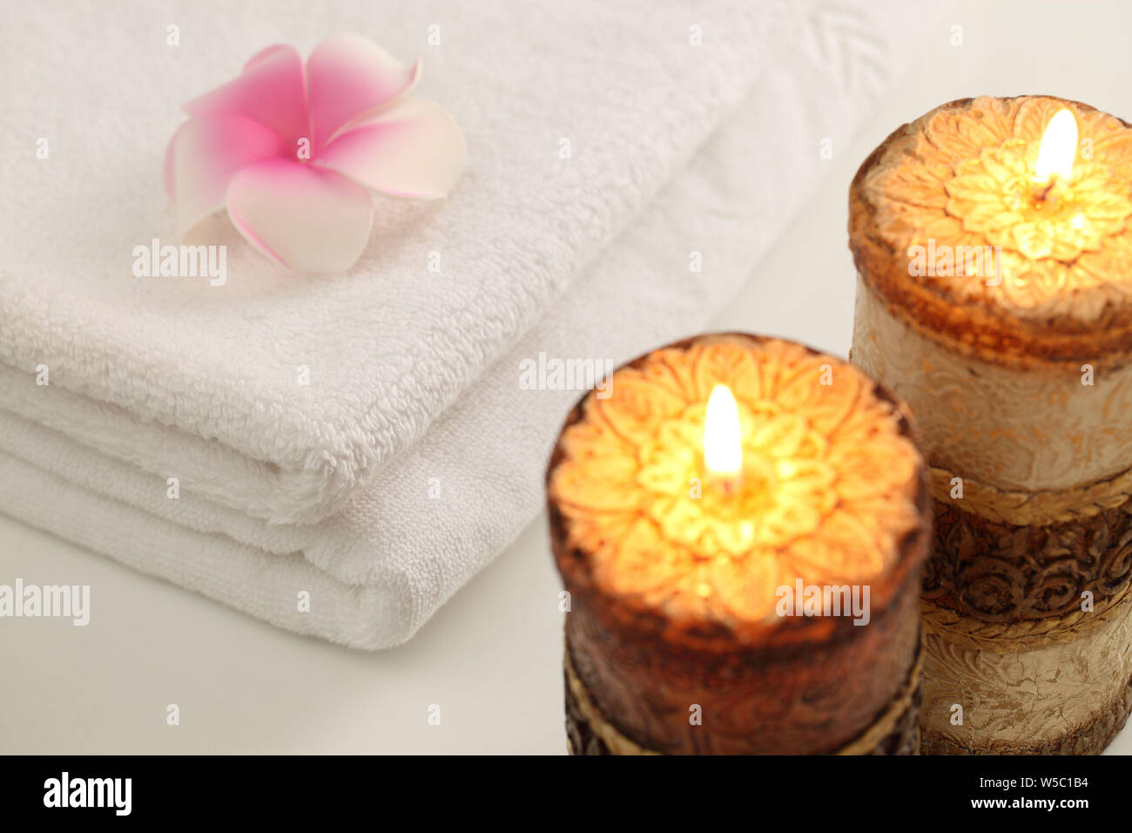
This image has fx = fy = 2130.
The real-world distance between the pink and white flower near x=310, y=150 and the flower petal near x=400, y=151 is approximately 21 mm.
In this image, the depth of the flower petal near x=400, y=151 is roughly 498 mm.
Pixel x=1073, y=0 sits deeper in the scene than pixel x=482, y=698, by 171 mm.
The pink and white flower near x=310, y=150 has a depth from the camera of 499 mm.
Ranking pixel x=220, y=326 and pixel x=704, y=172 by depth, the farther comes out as pixel x=704, y=172.
